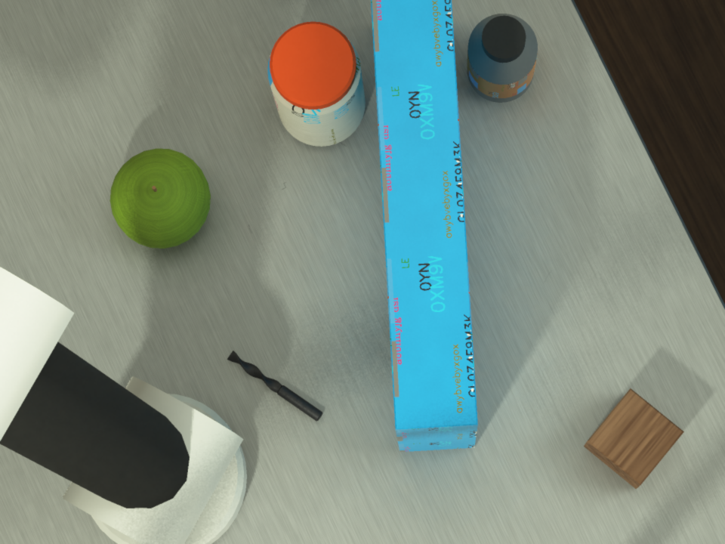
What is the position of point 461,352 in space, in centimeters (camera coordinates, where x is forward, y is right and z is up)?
(165.1, 6.3, -5.1)

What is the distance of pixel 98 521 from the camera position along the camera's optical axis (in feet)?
5.869

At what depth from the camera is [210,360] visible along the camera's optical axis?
6.025ft

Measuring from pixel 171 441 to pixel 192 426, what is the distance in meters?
0.045

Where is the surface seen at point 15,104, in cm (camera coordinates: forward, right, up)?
(186.8, -25.0, 12.1)

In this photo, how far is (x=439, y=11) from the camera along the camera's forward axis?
66.30 inches

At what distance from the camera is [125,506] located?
1.681 meters

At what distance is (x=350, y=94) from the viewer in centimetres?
174.6

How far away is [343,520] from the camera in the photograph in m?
1.817

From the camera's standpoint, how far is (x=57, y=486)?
1826 millimetres

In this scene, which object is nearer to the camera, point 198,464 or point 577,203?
point 198,464

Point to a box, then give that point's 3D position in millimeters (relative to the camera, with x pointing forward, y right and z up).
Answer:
(424,225), at (1663, 40, 30)

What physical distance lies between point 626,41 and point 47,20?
837 mm

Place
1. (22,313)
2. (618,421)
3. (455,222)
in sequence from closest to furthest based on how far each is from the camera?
(22,313)
(455,222)
(618,421)

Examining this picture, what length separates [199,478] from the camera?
1.708m

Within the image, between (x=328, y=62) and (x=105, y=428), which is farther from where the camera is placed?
(x=328, y=62)

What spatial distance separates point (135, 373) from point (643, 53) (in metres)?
0.887

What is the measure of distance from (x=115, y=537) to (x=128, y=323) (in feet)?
0.514
